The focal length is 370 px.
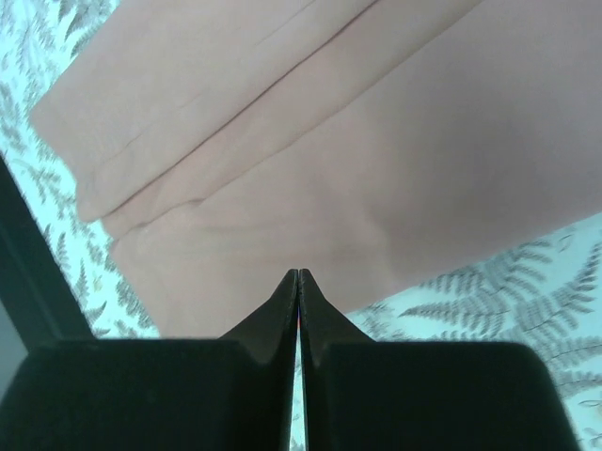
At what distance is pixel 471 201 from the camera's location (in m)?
0.185

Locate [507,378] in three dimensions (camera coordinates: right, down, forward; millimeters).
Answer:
(18, 13, 31)

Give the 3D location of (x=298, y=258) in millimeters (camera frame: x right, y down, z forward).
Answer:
(-2, 18, 234)

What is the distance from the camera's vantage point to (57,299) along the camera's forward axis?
353 mm

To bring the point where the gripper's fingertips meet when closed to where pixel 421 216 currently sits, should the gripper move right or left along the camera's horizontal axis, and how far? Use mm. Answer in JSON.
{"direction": "right", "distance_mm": 66}

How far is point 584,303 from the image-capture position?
176mm

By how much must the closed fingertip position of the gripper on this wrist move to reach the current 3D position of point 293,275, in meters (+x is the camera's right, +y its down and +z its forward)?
(-0.001, -0.002, -0.014)

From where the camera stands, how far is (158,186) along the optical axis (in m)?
0.268

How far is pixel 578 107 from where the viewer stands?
0.523 feet

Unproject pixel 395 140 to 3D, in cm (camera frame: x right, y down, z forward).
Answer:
(4.9, -4.7, 19.4)

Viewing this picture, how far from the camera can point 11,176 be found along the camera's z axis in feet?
1.109

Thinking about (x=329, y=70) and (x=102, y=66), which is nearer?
(x=329, y=70)

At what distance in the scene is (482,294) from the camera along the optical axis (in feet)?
0.636

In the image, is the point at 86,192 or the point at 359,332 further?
the point at 86,192

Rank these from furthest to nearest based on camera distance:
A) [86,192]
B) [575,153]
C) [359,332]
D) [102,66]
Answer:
[86,192], [102,66], [575,153], [359,332]

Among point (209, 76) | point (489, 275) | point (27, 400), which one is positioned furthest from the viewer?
point (209, 76)

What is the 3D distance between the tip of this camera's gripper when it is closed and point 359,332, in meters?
0.066

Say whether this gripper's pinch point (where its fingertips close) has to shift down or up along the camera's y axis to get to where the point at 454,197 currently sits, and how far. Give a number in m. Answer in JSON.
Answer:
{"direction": "up", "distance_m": 0.035}

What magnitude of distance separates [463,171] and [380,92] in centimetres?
5.8

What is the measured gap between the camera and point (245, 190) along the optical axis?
0.238 m

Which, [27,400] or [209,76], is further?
[209,76]

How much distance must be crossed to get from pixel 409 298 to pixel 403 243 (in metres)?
0.032

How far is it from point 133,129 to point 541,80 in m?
0.250

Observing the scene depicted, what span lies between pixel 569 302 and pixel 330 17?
187mm

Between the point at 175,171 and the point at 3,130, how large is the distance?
0.649 ft

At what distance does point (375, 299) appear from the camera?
8.63 inches

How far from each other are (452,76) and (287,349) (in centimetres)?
16.1
